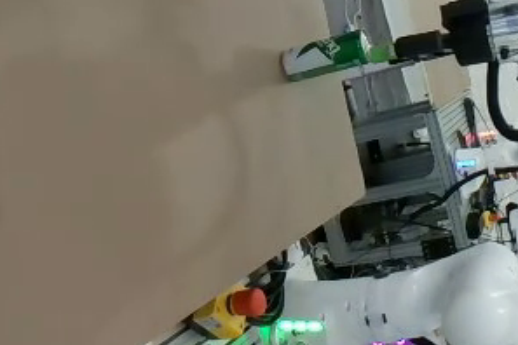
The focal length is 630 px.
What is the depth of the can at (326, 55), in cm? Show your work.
Real span ≈ 13.9 cm
Edge pixels: (283, 68), (370, 44)
Span in the image = √((370 - 283)² + (68 - 44)²) = 90 px
Distance from the camera = focal length × real span / span in the image = 630 × 13.9 / 90 = 97.3 cm
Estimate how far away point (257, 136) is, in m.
0.824
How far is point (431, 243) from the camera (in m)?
2.807
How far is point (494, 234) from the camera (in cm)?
278.3
